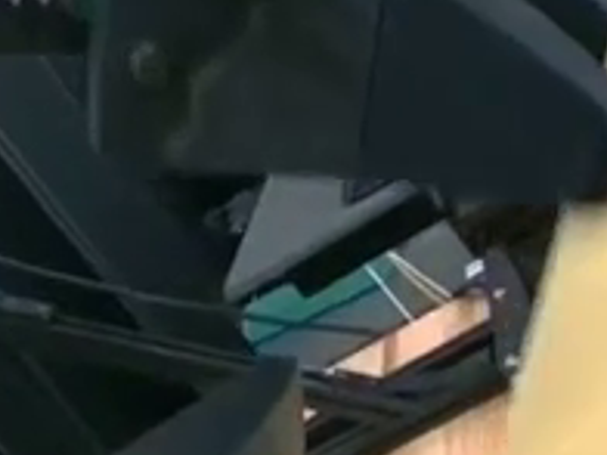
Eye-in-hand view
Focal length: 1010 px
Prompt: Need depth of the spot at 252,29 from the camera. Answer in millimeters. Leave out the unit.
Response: 138

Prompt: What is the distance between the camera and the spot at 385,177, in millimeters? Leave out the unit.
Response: 123

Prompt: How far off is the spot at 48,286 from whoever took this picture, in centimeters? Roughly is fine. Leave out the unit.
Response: 71

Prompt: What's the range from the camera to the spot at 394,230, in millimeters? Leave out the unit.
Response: 1026

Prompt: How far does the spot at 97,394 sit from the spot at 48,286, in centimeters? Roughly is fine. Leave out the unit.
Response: 8

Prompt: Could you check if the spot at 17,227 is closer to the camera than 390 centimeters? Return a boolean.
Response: true

